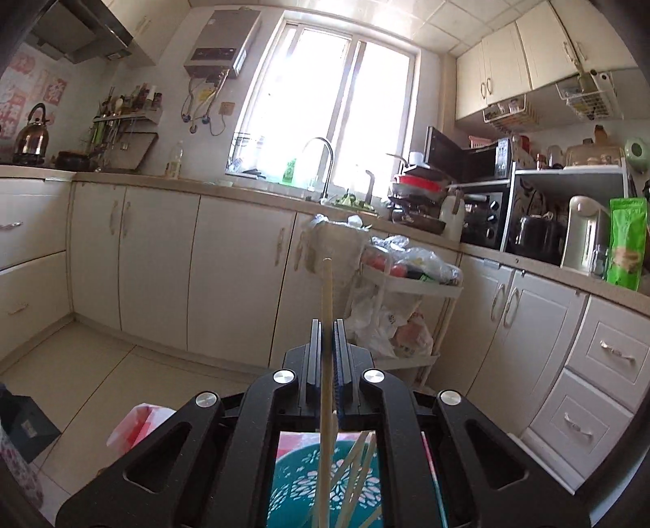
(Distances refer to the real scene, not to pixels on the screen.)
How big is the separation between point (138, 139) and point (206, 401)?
1712mm

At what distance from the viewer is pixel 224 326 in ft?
3.106

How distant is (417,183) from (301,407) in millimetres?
1283

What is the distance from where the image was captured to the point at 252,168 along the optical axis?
1399 mm

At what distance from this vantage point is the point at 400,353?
0.849 meters

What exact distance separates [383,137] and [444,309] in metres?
1.197

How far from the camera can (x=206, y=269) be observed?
2.917 ft

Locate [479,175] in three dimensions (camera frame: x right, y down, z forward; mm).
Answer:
(933, -529, 1220)

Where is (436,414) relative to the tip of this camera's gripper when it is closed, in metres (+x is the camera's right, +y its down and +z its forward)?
(0.035, 0.012, -0.068)

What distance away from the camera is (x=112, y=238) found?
2.575 feet

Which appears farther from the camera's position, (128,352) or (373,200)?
(373,200)

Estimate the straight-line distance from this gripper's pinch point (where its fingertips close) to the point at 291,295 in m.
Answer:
0.835

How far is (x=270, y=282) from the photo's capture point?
0.936m

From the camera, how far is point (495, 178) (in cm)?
103.9

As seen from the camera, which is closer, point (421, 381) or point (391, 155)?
point (421, 381)

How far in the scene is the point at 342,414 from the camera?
6.7cm

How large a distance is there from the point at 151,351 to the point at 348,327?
0.925 m

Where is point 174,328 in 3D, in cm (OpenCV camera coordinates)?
(-64.0, 27.8, 91.6)

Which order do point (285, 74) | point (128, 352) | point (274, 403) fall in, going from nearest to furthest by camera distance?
point (274, 403) < point (128, 352) < point (285, 74)

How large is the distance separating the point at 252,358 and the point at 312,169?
3.633 ft

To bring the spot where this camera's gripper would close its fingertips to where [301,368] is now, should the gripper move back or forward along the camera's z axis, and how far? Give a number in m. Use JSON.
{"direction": "back", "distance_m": 0.041}

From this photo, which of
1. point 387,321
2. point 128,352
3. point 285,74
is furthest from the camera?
point 285,74

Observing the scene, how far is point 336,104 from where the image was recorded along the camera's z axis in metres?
1.426

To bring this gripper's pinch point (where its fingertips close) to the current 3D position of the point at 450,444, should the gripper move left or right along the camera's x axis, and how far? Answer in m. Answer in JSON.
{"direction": "right", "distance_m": 0.034}

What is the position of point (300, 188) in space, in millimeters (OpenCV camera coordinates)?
(-130, -439, 1411)

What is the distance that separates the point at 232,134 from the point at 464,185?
1389 millimetres

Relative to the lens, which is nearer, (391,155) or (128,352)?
(128,352)
